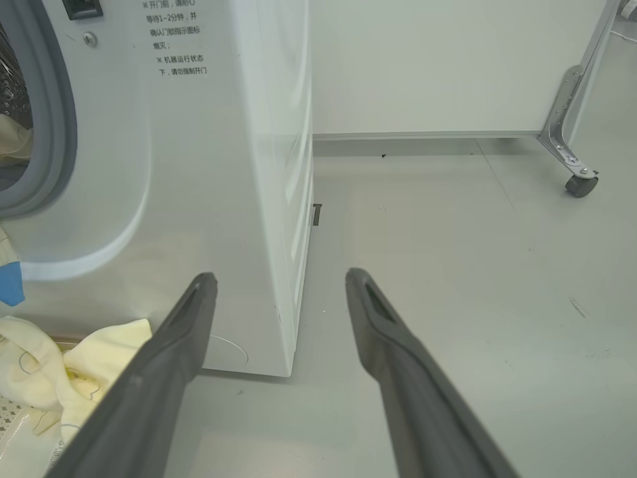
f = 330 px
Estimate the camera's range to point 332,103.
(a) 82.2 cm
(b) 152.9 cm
a
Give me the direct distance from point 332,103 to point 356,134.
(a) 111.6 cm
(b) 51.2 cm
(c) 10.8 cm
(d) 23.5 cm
c
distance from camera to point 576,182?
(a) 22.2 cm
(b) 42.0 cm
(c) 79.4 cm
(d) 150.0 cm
c
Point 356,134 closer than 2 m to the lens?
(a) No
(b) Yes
b
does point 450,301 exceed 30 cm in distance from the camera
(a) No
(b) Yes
b
